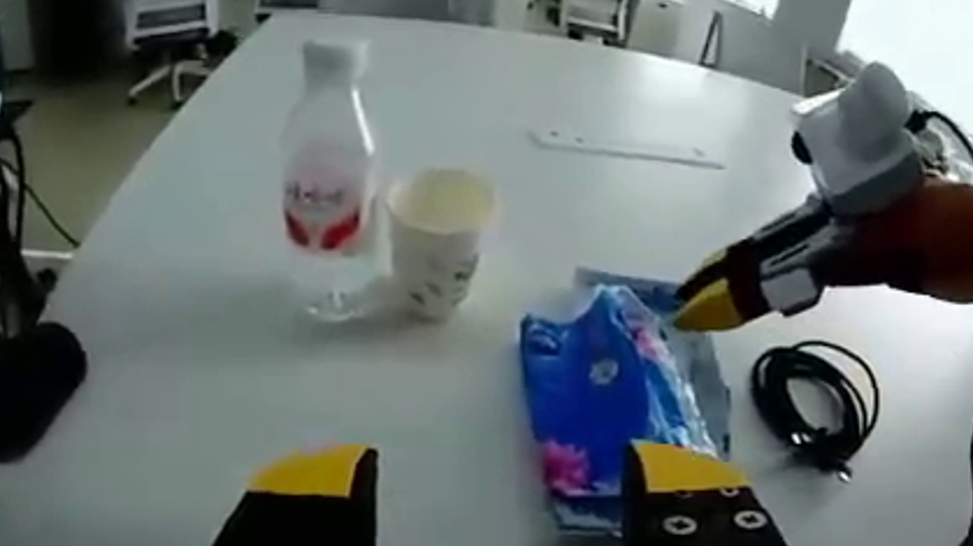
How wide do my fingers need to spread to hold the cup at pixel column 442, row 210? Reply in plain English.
Close to 5.2 centimetres.
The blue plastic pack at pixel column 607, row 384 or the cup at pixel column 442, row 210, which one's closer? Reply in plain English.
The closer one is the blue plastic pack.
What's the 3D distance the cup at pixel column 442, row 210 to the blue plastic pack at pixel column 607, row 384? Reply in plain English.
Estimated: 14.5 centimetres.
